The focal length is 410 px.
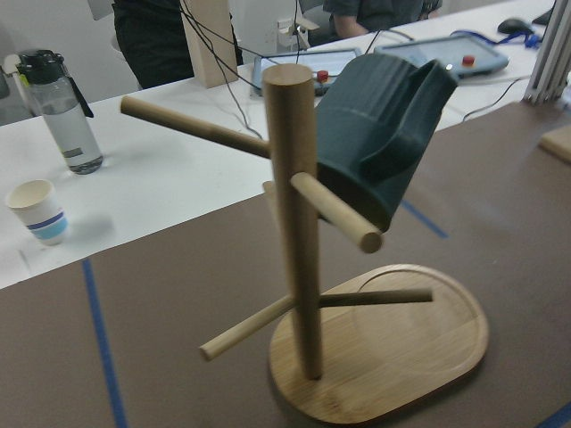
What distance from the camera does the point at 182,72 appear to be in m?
1.34

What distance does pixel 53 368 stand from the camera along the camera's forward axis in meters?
0.41

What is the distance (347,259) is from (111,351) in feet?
0.89

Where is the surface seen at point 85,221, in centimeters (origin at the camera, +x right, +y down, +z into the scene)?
(-35.6, 0.9, 73.6)

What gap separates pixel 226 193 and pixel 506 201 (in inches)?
18.11

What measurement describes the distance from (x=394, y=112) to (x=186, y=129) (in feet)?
0.40

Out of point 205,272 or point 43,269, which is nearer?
point 205,272

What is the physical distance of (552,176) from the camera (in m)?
0.58

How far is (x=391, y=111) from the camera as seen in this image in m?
0.25

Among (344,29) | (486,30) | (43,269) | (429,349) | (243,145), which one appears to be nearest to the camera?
(243,145)

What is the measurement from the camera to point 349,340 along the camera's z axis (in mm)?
406

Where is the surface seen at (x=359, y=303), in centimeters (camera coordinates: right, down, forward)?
(5.2, 6.2, 29.4)

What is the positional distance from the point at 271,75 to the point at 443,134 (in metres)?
0.56

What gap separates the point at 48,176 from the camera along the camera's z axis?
84.8 centimetres

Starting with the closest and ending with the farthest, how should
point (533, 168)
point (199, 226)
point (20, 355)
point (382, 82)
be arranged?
1. point (382, 82)
2. point (20, 355)
3. point (199, 226)
4. point (533, 168)

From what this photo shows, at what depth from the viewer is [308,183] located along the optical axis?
0.20 m

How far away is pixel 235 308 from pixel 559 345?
1.053 ft

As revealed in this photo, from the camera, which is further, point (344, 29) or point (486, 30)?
point (344, 29)

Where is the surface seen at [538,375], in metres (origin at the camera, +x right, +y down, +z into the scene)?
(0.228, 0.144, 0.372)

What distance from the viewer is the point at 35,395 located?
1.279 ft

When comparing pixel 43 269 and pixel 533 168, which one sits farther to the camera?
pixel 43 269

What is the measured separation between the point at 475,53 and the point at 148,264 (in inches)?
39.89

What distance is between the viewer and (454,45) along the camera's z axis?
1.15 metres
